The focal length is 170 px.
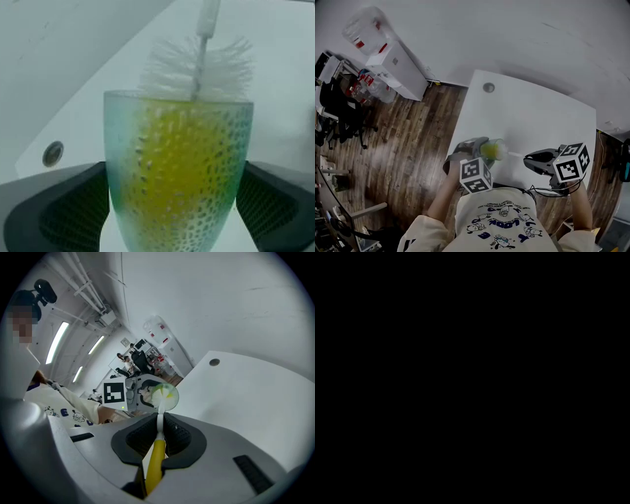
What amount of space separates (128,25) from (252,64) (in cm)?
65.8

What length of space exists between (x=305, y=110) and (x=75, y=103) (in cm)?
54.7

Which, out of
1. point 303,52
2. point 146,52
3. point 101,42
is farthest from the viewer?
point 101,42

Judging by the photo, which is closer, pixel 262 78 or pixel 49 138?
pixel 262 78

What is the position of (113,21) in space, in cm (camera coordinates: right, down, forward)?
(-21.0, -47.0, 68.4)

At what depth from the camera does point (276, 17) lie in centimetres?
39.1

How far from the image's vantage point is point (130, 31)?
2.541 ft

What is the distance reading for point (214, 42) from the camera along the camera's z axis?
42.1 cm

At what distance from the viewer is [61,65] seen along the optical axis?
602mm

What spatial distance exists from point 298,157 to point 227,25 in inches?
16.58

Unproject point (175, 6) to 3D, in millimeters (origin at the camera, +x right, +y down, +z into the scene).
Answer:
(75, -513, 625)

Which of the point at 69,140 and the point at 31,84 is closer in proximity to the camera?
the point at 69,140

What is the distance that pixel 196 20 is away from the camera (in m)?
0.51

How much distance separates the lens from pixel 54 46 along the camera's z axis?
1.801 ft

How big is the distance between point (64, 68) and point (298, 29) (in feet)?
2.69

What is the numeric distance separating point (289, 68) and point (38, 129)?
33.09 inches

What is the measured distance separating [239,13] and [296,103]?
38.7 cm

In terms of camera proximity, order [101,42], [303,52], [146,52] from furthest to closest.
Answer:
[101,42] → [146,52] → [303,52]

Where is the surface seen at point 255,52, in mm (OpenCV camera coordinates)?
(243, -172, 357)

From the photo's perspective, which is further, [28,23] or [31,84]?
[31,84]

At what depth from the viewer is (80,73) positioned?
2.228ft

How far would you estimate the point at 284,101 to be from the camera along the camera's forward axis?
0.913 feet

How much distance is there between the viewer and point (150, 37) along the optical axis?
0.54 m
